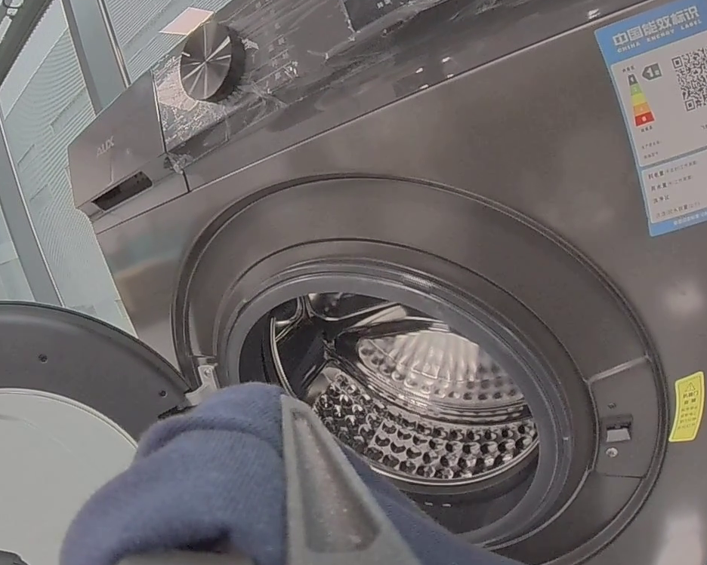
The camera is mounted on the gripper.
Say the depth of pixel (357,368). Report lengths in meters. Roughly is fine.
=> Roughly 0.70 metres.
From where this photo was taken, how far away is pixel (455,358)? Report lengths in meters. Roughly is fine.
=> Roughly 0.63 metres.
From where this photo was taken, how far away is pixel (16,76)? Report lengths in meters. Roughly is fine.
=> Roughly 1.47 metres.
